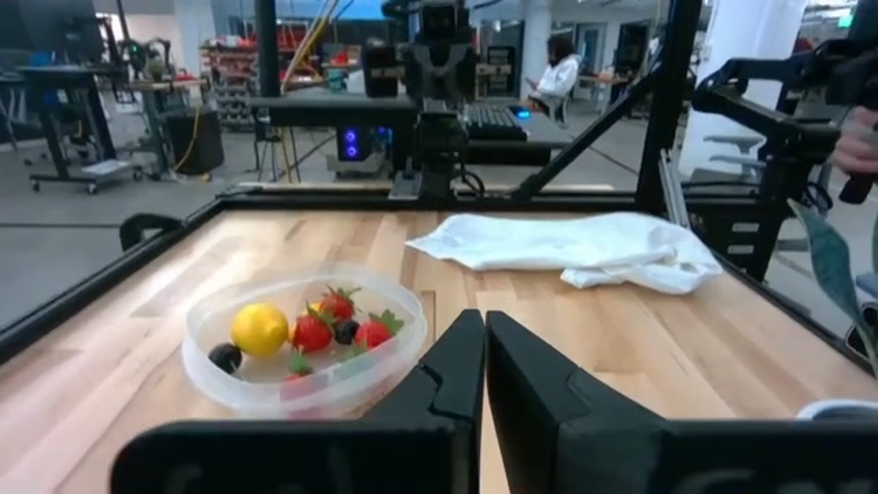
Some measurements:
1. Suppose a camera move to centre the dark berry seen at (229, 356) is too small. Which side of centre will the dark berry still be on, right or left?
left
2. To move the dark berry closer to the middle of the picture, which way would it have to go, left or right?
right
